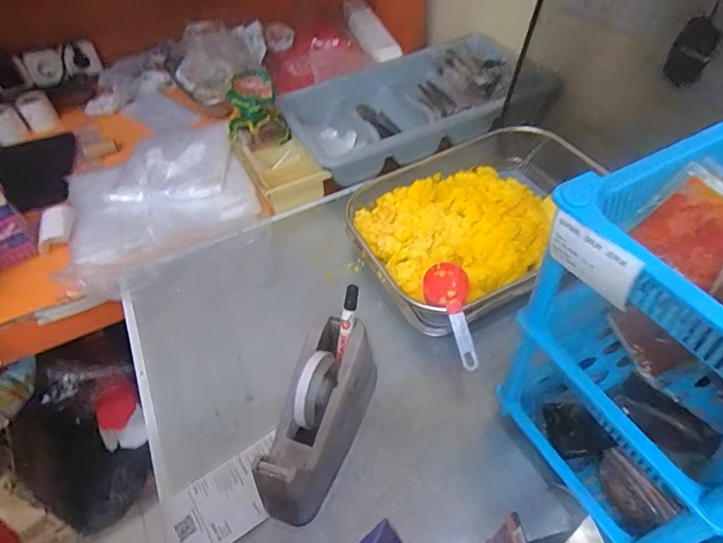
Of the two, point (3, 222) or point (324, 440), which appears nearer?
point (324, 440)

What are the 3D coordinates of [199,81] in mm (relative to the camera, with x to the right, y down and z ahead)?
(-342, -403, 998)

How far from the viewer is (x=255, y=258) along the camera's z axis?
2.401ft

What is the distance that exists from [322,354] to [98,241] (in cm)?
51.4

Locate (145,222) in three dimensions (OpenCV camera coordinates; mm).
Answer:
(-370, -83, 807)

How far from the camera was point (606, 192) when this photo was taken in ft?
1.07

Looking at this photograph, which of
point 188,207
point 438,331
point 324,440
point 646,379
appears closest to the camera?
point 646,379

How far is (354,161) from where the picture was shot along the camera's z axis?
79.4cm

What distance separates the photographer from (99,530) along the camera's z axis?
118.0cm

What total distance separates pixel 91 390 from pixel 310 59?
98.0 centimetres

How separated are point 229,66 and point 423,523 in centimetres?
87.5

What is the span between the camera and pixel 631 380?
1.363ft

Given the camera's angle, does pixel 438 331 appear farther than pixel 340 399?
Yes

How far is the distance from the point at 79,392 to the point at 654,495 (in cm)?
123.8

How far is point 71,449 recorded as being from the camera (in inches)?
47.01

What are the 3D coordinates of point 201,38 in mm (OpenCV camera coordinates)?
(-314, -458, 925)

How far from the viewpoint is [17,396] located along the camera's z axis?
1.06 meters

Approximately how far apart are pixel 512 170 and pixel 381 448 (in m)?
0.53

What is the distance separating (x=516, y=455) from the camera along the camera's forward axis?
19.98 inches

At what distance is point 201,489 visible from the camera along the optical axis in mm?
500

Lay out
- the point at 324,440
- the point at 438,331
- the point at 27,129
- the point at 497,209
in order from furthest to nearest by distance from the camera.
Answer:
the point at 27,129
the point at 497,209
the point at 438,331
the point at 324,440

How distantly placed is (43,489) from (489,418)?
1.19m

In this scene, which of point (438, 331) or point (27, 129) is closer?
point (438, 331)
